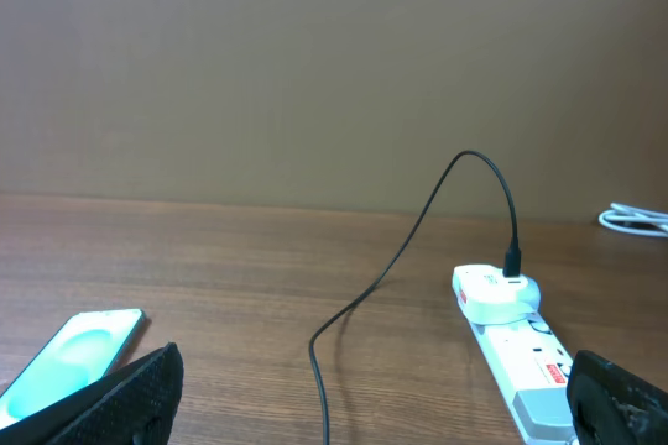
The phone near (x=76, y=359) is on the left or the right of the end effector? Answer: left
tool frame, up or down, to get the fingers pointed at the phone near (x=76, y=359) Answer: Down
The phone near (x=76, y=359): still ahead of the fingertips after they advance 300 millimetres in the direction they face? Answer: Nope
